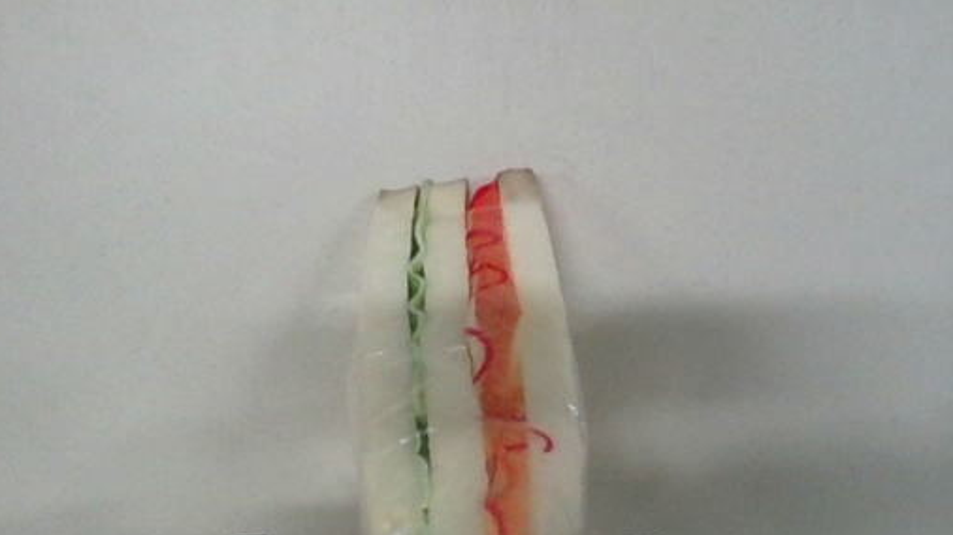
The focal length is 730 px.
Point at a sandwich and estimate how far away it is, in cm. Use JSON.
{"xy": [471, 468], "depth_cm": 14.6}
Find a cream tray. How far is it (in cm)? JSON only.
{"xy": [805, 147], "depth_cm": 21.7}
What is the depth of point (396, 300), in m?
0.171
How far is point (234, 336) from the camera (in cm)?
21.5
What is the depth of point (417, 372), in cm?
15.7
